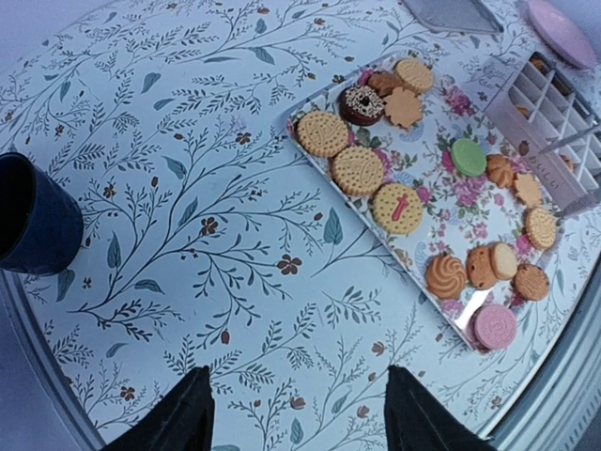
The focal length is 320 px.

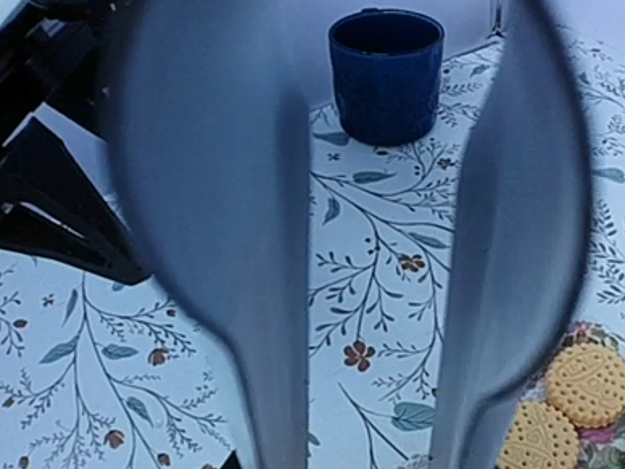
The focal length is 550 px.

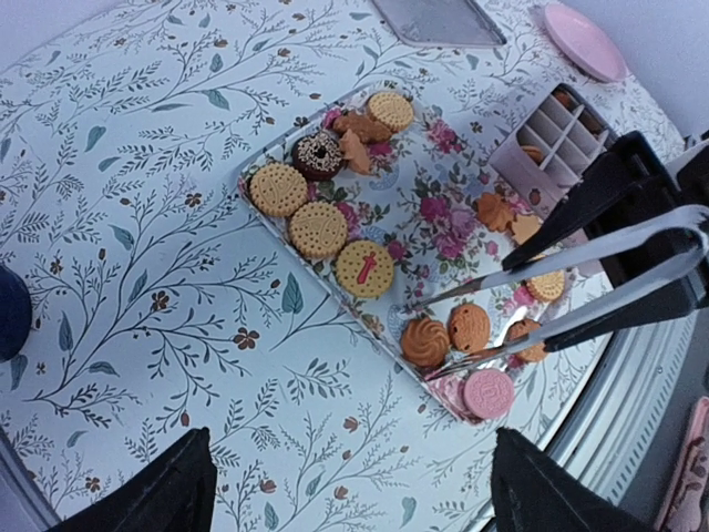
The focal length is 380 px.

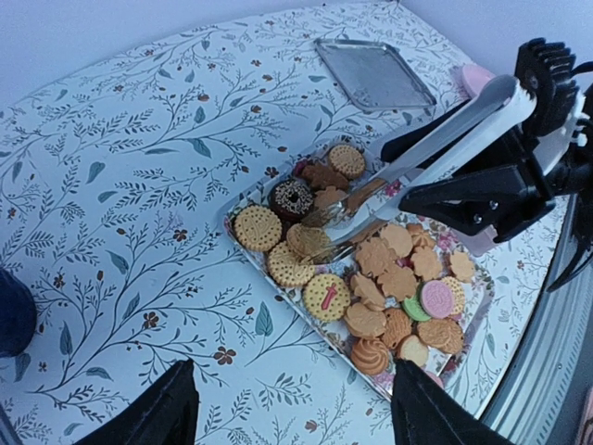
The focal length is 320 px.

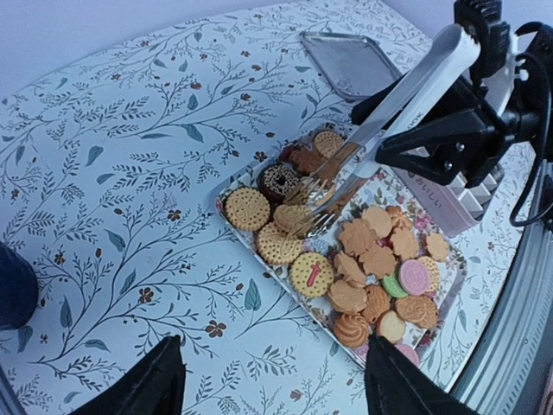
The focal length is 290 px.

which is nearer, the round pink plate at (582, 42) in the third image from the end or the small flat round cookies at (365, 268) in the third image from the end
the small flat round cookies
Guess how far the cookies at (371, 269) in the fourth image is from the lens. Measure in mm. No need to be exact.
~316 mm
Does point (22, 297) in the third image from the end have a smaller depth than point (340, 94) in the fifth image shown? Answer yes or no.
yes
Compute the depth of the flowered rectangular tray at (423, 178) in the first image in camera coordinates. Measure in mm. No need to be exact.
~297 mm
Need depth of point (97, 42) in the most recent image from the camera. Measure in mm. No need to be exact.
~378 mm
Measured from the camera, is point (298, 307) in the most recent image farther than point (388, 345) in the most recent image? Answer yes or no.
yes
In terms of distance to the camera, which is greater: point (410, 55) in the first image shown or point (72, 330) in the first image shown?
point (410, 55) in the first image shown
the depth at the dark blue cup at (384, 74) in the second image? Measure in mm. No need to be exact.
~382 mm
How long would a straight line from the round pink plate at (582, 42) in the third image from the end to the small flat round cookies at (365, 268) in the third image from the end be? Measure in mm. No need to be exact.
~640 mm
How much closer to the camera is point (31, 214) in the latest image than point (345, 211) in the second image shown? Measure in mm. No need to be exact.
122 mm
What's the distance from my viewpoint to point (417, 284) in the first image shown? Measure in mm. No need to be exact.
~258 mm
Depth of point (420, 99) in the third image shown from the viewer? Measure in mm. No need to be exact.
~392 mm
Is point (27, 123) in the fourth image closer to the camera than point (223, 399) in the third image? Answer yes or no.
no
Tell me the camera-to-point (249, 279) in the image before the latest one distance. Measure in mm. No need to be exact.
~302 mm
